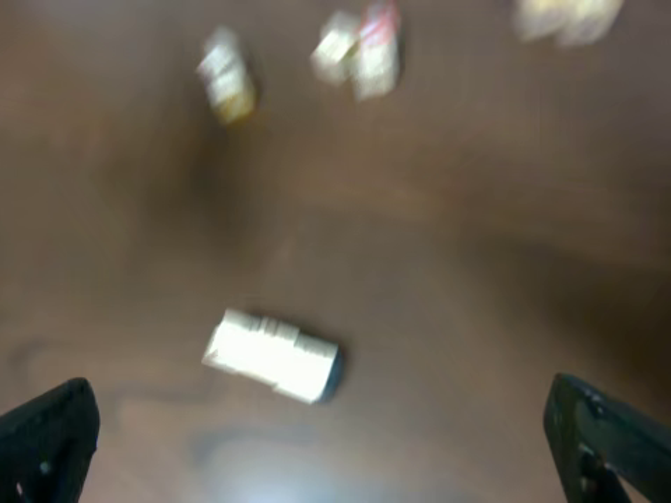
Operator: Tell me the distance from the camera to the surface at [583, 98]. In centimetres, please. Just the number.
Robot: 35.8
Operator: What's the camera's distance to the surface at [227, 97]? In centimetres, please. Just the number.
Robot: 41.5
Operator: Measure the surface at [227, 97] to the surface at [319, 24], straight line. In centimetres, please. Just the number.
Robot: 12.5
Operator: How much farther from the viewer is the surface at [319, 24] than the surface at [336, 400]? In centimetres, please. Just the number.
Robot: 12.4
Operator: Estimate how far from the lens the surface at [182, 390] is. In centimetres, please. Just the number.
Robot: 35.5
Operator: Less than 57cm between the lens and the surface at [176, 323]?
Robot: Yes.
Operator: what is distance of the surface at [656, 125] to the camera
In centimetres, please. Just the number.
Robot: 33.7
